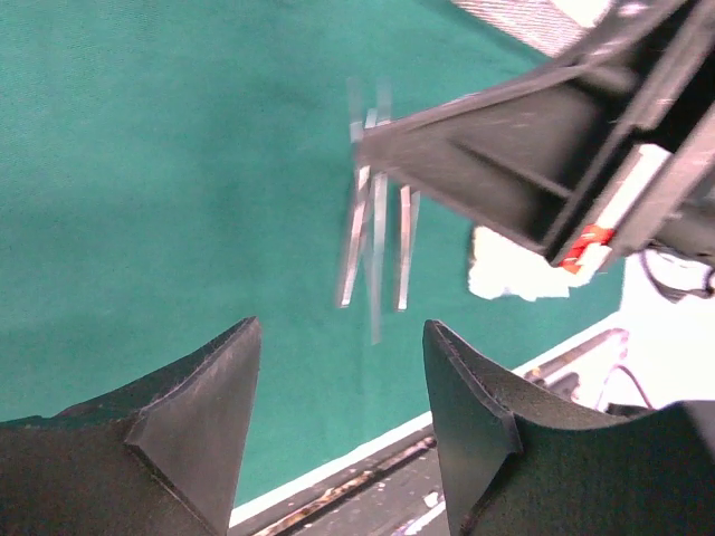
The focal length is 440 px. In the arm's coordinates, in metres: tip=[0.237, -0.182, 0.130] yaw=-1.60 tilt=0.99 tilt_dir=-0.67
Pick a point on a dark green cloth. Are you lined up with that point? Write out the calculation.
Dark green cloth: at (174, 147)
Spot straight below the gripper: (202, 287)
Offset right in the image ~ -0.011 m
Offset up in the image ~ 0.071 m
Image right, in the arm's axes = (cos(yaw), sin(yaw)) = (cos(-1.60), sin(-1.60)) = (-0.029, -1.000)
Image up, in the arm's axes = (-sin(yaw), cos(yaw)) = (1.000, -0.029)
Move = offset right * image right + offset up * image up = -0.011 * (-0.029, -1.000) + 0.071 * (1.000, -0.029) = (0.071, 0.009) m
Target = tip + move = (0.237, -0.182) + (0.071, 0.009) = (0.308, -0.173) m
Length of the move = sqrt(0.071**2 + 0.009**2) = 0.072 m
Lined up (within 0.02 m)? 0.072 >= 0.02, so no
